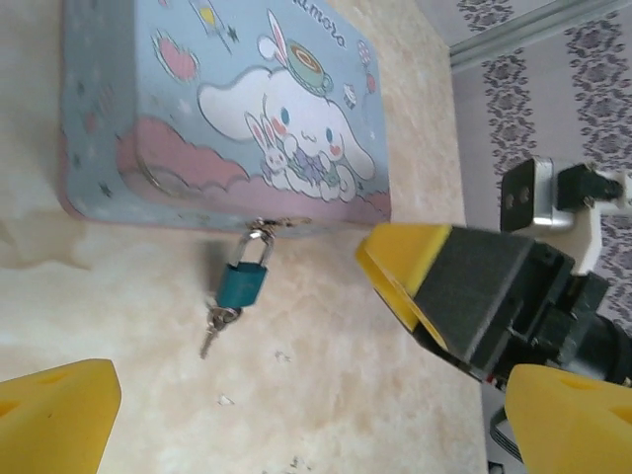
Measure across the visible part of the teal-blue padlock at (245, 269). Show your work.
Actual span ≈ 2.2 cm
Edge pixels: (228, 263), (265, 277)
Span in pixels = √((265 − 228)² + (277 − 263)²) = 40 px
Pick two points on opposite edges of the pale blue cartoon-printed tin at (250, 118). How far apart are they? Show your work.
Actual span ≈ 18.3 cm
Edge pixels: (62, 118), (383, 118)
Span in pixels = 383 − 62 = 321 px
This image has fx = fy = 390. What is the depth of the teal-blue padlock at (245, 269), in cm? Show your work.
Depth = focal length × actual span ÷ span in pixels = 390 × 2.2 ÷ 40 = 21.5 cm
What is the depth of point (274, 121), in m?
0.173
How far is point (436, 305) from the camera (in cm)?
16.3
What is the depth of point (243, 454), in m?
0.228
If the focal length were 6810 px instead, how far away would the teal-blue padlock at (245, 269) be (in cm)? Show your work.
Depth = focal length × actual span ÷ span in pixels = 6810 × 2.2 ÷ 40 = 374.6 cm
